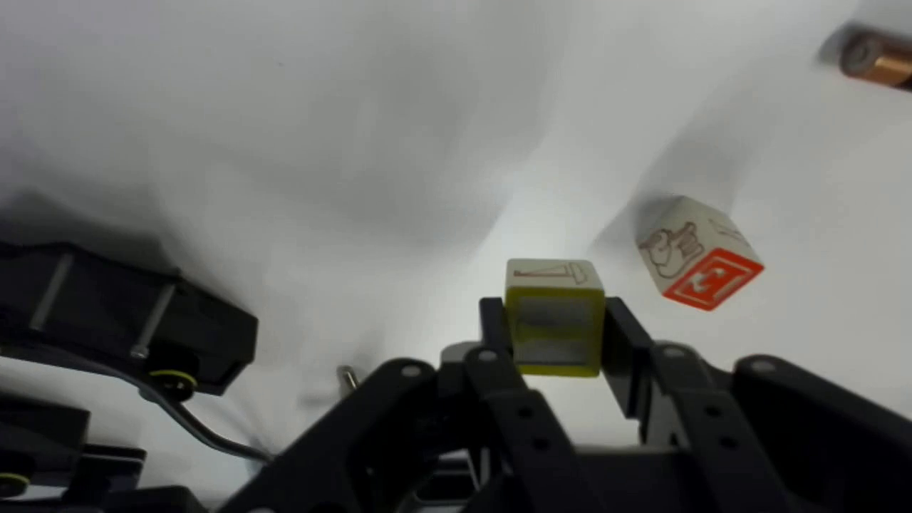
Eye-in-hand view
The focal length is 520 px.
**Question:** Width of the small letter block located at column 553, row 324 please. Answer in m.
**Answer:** I'd estimate 0.029m.

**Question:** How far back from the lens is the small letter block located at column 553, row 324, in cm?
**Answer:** 16.0cm or so.

